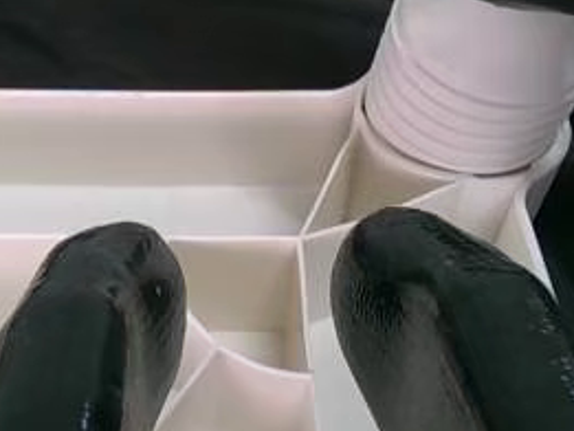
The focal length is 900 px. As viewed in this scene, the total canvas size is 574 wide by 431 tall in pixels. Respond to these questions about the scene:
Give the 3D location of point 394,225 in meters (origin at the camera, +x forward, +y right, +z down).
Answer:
(0.093, 0.011, 0.001)

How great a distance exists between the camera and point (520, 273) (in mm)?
80

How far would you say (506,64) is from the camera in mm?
202

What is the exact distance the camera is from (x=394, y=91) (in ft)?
0.725

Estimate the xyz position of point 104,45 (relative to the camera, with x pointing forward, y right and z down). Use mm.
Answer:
(343, -71, -66)

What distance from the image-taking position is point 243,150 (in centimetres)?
24.9

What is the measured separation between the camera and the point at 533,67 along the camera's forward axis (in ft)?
0.660

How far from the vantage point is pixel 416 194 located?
0.739 ft

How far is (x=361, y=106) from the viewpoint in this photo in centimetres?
23.0

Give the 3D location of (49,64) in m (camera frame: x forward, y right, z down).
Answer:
(0.330, -0.089, -0.057)

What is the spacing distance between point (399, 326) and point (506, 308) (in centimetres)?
1.3

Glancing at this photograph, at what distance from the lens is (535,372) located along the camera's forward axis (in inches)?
2.68

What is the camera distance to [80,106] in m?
0.232
